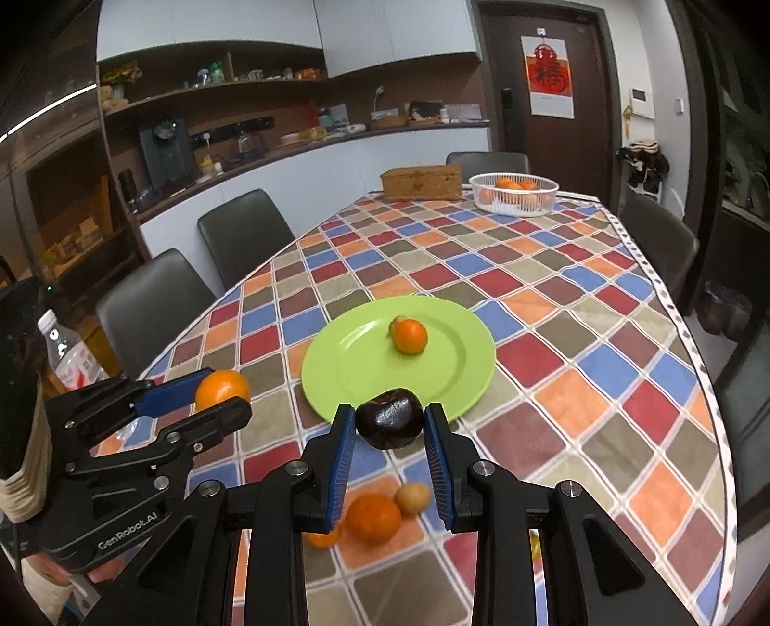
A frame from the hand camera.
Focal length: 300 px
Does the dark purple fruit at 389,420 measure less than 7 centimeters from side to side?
yes

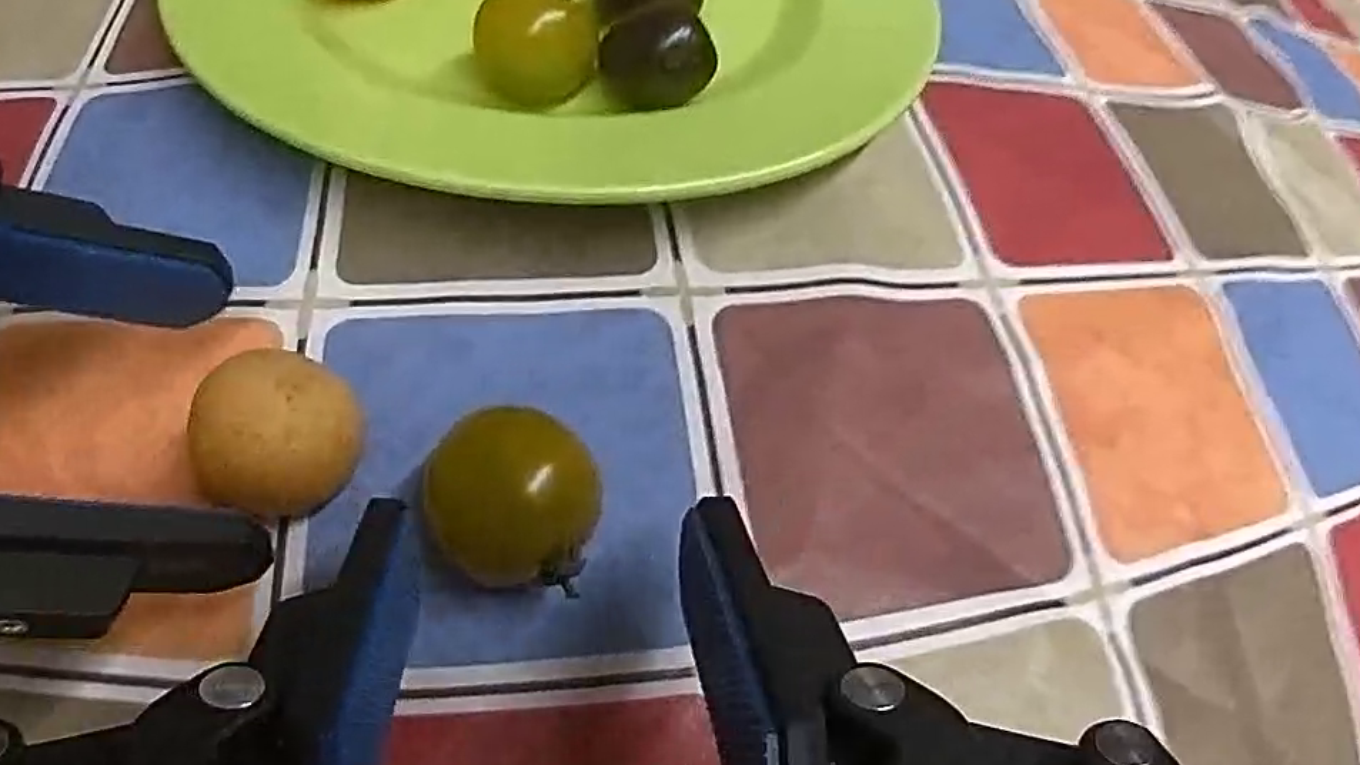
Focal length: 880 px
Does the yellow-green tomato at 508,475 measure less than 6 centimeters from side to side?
yes

